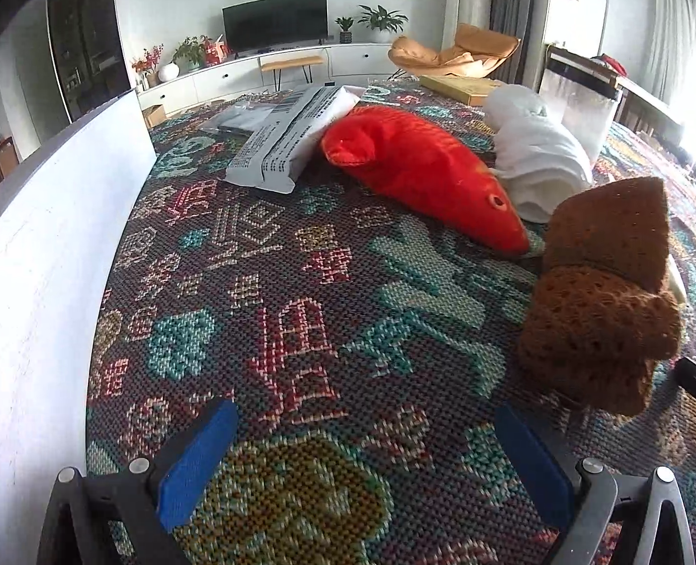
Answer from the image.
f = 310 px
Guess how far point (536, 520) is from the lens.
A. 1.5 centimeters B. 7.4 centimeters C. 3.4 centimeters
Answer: B
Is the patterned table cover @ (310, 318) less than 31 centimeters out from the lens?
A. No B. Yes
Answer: B
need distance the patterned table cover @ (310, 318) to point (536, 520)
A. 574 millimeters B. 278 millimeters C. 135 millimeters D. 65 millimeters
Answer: C
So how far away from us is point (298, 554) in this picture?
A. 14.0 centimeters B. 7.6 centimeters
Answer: B
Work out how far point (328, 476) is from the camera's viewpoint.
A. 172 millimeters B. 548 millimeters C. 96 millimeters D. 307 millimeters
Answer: C
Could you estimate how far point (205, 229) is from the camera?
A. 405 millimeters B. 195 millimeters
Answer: B
